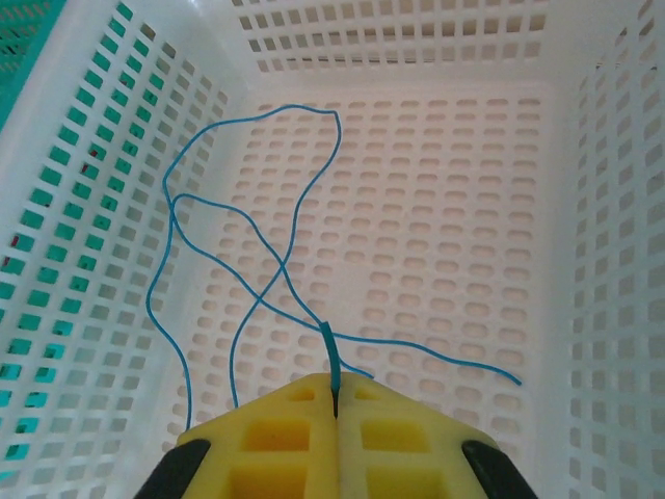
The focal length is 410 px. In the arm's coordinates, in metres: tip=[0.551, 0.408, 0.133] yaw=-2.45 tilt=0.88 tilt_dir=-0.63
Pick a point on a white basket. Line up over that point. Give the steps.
White basket: at (481, 224)
Where the gripper would land: (398, 403)
Gap right in the picture ≈ 0.045 m
Gap up in the picture ≈ 0.082 m
Picture right, in the arm's axes = (cos(yaw), sin(yaw)) = (cos(-2.45), sin(-2.45)) = (-0.770, -0.638)
Picture up, in the arm's axes = (-sin(yaw), cos(yaw)) = (0.638, -0.770)
Move = gap right * picture right + gap up * picture up = 0.045 * (-0.770, -0.638) + 0.082 * (0.638, -0.770) = (0.018, -0.092) m
Goal = tip + move = (0.551, 0.408) + (0.018, -0.092) = (0.569, 0.316) m
Length of the move = sqrt(0.018^2 + (-0.092)^2) = 0.094 m
Lined up already (within 0.02 m)? 0.094 >= 0.02, so no
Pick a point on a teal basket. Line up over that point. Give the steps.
Teal basket: at (26, 21)
Where the gripper would land: (398, 403)
Gap right in the picture ≈ -0.257 m
Gap up in the picture ≈ 0.265 m
Picture right, in the arm's axes = (cos(yaw), sin(yaw)) = (cos(-2.45), sin(-2.45)) = (-0.770, -0.638)
Picture up, in the arm's axes = (-sin(yaw), cos(yaw)) = (0.638, -0.770)
Move = gap right * picture right + gap up * picture up = -0.257 * (-0.770, -0.638) + 0.265 * (0.638, -0.770) = (0.367, -0.040) m
Goal = tip + move = (0.551, 0.408) + (0.367, -0.040) = (0.918, 0.368) m
Length of the move = sqrt(0.367^2 + (-0.040)^2) = 0.369 m
Lined up already (within 0.02 m)? 0.369 >= 0.02, so no
